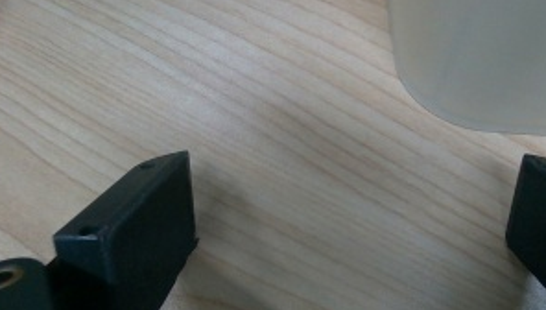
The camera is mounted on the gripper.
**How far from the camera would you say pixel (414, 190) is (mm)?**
104

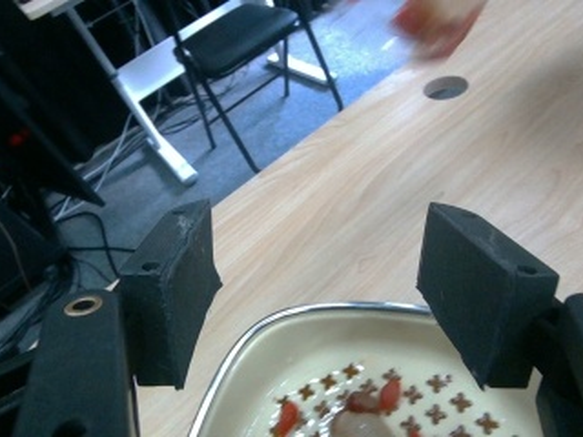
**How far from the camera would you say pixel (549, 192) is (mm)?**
334

